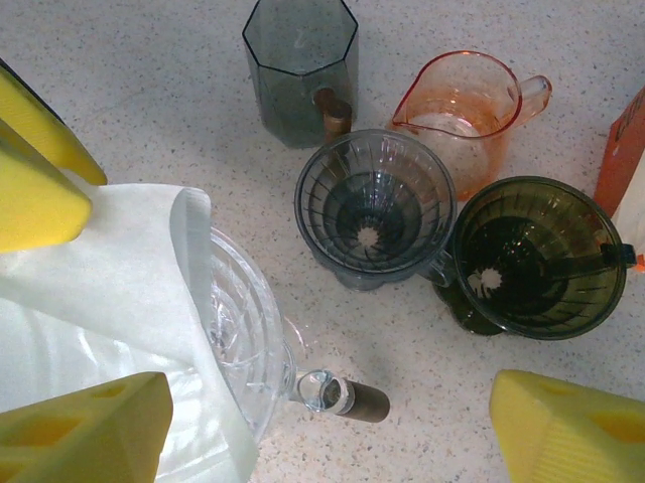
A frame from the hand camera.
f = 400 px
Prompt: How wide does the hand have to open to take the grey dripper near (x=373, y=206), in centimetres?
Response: Approx. 10.5 centimetres

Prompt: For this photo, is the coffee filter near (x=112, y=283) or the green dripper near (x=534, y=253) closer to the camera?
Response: The coffee filter

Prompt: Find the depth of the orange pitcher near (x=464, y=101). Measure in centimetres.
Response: Approx. 34.2 centimetres

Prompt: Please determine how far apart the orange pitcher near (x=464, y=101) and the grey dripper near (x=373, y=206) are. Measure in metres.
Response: Approx. 0.128 metres

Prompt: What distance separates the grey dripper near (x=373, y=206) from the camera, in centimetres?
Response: Approx. 31.8 centimetres

